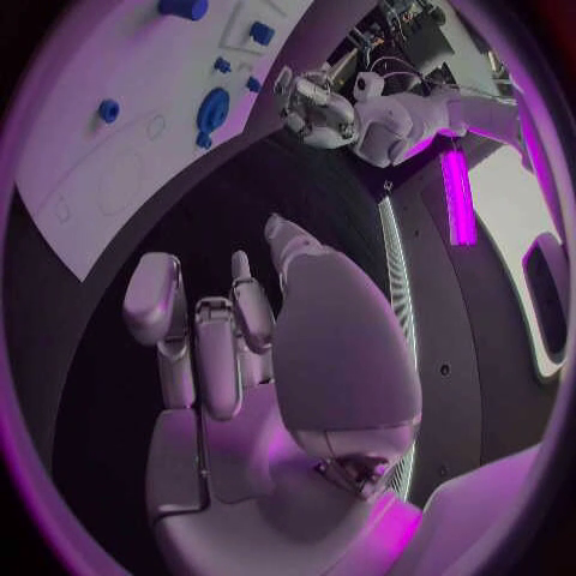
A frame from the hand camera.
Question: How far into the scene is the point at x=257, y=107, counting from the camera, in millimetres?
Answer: 303

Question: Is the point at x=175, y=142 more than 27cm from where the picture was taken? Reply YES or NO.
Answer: NO

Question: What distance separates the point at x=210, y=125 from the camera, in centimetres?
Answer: 18.1

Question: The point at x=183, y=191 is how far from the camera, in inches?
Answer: 10.8

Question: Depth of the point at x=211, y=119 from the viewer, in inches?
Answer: 6.8

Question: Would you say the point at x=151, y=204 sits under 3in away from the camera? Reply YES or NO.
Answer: NO

